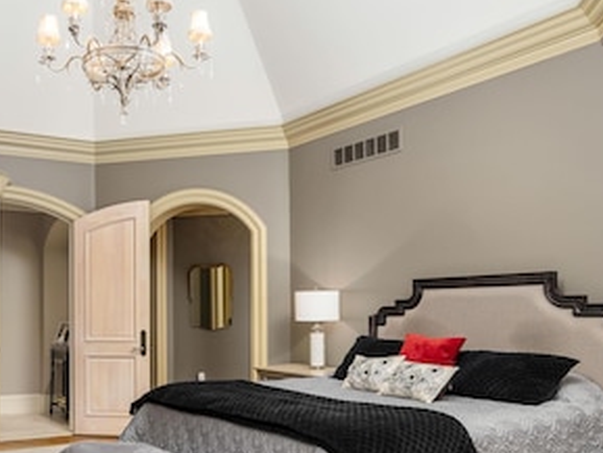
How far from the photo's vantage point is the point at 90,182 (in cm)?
661

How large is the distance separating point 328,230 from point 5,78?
127 inches

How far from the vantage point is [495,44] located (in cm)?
487

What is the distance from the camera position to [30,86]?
5.93m

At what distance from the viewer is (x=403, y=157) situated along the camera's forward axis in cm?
551

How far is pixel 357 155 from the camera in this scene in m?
5.86

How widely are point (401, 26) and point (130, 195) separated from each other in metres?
2.97

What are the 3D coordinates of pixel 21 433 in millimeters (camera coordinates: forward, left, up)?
(6075, 2805, -2077)

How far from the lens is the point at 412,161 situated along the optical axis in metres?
5.44

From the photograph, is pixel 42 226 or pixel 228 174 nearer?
pixel 228 174

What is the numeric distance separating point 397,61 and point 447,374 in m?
2.53

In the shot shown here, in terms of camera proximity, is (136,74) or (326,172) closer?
(136,74)

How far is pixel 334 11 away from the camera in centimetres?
536

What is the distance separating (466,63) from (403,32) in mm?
505

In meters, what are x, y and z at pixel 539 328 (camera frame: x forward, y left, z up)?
(4.41, -1.43, -0.66)

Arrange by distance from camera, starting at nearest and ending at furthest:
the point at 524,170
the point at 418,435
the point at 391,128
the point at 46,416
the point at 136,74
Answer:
the point at 418,435, the point at 136,74, the point at 524,170, the point at 391,128, the point at 46,416

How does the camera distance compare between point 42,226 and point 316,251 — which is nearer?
point 316,251

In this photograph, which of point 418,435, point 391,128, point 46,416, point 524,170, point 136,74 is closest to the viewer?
point 418,435

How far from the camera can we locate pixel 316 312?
550cm

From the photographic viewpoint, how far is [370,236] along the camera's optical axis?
5.70 metres

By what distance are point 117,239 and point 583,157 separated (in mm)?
3869

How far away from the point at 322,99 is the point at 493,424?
3561 mm

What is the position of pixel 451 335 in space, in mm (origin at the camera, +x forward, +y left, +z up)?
(4856, -1020, -778)
